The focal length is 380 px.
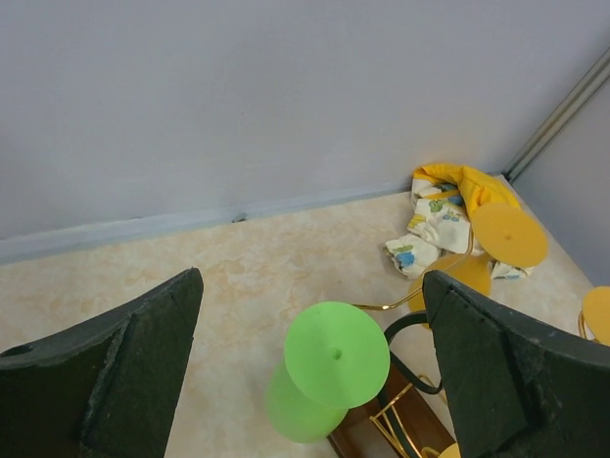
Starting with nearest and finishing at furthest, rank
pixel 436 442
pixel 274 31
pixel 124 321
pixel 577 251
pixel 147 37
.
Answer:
pixel 124 321
pixel 147 37
pixel 274 31
pixel 436 442
pixel 577 251

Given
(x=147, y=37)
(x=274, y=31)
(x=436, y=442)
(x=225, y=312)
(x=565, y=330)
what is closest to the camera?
(x=147, y=37)

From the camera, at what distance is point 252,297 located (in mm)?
557

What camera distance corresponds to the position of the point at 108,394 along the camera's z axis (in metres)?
0.083

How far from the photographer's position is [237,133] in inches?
20.72

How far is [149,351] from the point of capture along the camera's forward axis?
0.339 ft

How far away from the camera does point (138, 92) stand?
1.403 feet

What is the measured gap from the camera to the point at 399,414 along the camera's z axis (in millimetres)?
464

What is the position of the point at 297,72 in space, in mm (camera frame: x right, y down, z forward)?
(-10, -197, 482)

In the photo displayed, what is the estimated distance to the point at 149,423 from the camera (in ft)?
0.340

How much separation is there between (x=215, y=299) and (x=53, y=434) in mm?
486

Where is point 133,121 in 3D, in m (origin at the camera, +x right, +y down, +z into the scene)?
(-0.203, -0.127, 0.454)

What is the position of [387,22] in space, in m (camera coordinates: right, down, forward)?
(0.101, -0.255, 0.468)

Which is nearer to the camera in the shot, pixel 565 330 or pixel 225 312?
pixel 225 312

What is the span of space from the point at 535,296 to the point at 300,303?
1.402ft

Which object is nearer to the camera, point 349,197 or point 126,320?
point 126,320

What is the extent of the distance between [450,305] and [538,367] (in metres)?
0.047

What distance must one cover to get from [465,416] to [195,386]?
0.430m

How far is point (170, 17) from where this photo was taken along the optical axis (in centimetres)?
37.7

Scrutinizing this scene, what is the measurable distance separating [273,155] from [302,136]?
51 millimetres

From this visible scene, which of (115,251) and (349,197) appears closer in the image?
(115,251)

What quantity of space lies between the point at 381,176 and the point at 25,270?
588 millimetres

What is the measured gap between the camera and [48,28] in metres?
0.348
